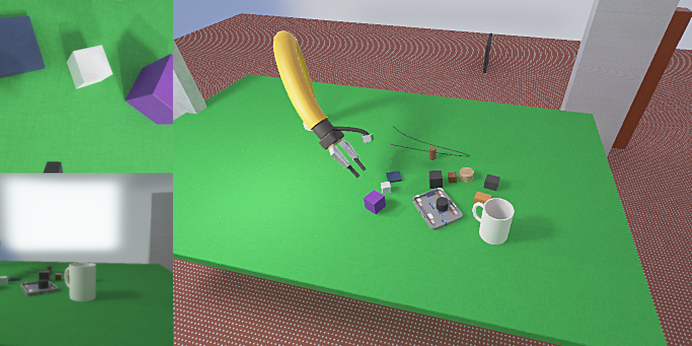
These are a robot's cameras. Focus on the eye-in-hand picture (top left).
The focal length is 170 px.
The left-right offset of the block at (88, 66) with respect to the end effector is 2 cm to the left.
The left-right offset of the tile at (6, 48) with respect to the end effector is 9 cm to the left.
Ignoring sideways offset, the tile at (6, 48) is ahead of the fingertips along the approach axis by 8 cm.
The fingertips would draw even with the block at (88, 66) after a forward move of 8 cm.
